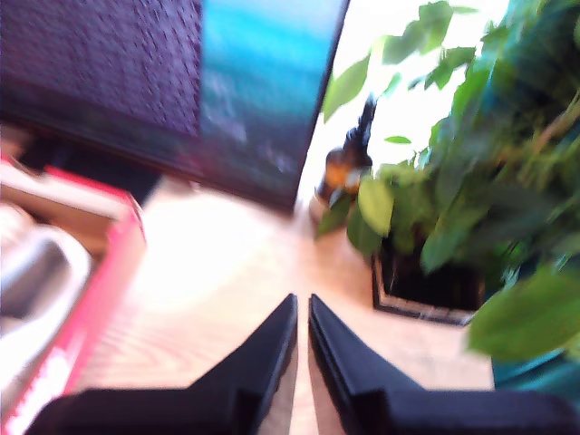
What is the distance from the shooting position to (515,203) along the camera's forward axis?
310 mm

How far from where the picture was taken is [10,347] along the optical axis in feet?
1.044

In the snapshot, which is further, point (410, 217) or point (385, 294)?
point (385, 294)

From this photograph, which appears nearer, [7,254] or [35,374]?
[35,374]

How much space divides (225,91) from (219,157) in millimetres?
71

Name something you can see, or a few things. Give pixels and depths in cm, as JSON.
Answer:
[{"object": "plant", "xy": [471, 181], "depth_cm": 32.1}]

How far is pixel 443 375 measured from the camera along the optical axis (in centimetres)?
45.5

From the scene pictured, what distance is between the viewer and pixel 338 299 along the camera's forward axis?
489mm

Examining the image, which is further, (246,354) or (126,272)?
(126,272)

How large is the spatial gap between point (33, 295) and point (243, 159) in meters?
0.249

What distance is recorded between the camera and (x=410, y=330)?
0.480 m

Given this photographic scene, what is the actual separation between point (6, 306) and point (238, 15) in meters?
0.332

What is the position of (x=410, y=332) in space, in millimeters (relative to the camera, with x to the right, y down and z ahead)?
(133, 133, 479)

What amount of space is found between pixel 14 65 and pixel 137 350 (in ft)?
0.956

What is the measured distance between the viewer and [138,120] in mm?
378

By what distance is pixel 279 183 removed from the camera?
39.0cm

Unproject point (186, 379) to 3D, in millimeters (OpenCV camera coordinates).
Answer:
(-108, 161, 411)

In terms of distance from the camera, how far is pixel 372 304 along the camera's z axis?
493 millimetres
